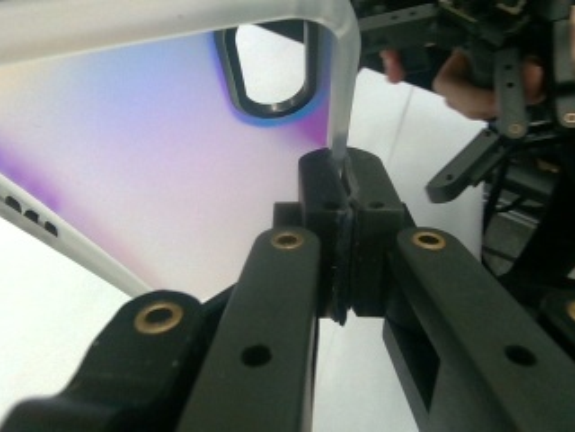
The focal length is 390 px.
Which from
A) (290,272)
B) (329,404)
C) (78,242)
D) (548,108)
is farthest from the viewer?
(329,404)

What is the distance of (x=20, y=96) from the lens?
4.02 inches

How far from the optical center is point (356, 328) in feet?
0.944

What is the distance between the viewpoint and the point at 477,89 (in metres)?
0.228

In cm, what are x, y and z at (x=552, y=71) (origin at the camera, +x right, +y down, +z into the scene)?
(12.7, -6.9, 17.9)

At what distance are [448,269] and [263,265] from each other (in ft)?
0.113

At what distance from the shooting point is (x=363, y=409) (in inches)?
9.95

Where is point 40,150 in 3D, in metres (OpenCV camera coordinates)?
(-0.071, -0.019, 0.116)

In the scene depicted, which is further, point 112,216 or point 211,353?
point 112,216

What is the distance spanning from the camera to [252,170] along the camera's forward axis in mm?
152

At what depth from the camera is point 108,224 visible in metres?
0.155

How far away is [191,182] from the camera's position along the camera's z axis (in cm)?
15.0

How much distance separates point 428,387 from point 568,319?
0.087 ft

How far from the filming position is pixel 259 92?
1.460 ft

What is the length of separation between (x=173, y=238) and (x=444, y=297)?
0.437ft

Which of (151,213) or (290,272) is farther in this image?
(151,213)

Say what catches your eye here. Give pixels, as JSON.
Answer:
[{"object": "clear phone case", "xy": [153, 162]}]

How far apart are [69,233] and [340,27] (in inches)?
4.71
